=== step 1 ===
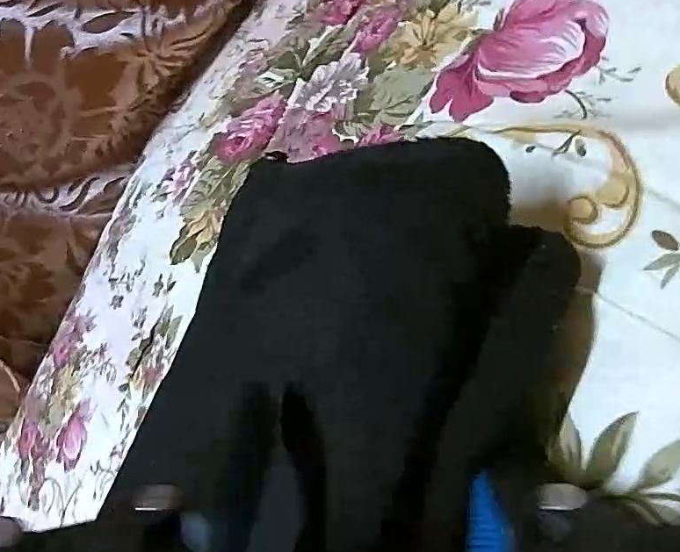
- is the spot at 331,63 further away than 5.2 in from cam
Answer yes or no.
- Yes
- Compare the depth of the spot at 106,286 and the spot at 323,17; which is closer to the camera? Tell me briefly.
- Should be the spot at 323,17.
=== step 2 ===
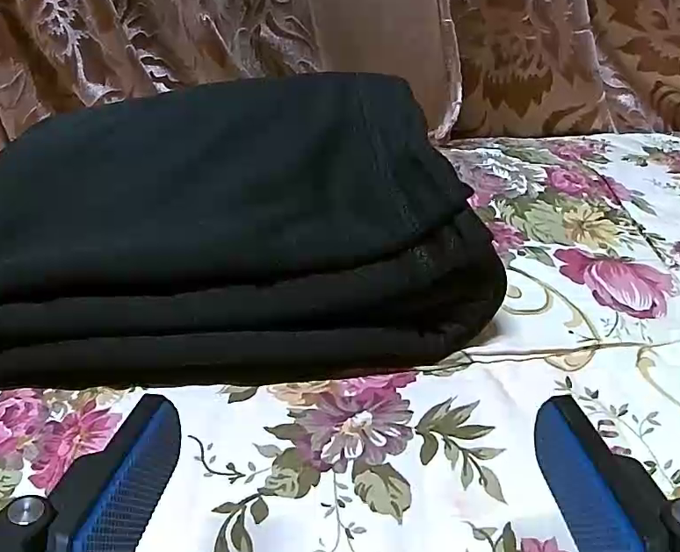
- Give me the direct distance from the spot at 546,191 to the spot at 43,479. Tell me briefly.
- Approximately 12.8 in.
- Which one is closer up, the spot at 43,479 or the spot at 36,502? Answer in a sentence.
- The spot at 36,502 is the nearer one.
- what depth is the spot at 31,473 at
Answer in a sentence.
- The depth is 6.4 in.
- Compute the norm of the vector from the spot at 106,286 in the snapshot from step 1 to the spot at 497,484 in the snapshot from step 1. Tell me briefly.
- Approximately 16.0 in.
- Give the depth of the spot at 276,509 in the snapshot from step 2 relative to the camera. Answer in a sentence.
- The camera is 6.2 in from the spot at 276,509 in the snapshot from step 2.
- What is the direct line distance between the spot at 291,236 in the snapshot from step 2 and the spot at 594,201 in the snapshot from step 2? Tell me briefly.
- Around 8.8 in.
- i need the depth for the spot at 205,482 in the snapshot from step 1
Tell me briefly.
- Roughly 3.3 in from the viewpoint.
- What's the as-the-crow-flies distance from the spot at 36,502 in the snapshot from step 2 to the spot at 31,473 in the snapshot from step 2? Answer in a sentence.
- The distance is about 4.4 in.
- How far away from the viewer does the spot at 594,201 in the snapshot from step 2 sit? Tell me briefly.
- Around 13.0 in.
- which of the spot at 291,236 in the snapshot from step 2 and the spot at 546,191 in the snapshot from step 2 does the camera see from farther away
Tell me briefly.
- Probably the spot at 546,191 in the snapshot from step 2.
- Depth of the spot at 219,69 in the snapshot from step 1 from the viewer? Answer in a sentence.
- The camera is 17.5 in from the spot at 219,69 in the snapshot from step 1.
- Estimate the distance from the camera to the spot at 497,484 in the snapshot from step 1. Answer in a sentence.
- It's roughly 3.2 in from the lens.
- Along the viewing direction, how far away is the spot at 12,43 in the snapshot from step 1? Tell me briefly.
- Maybe 15.2 in.
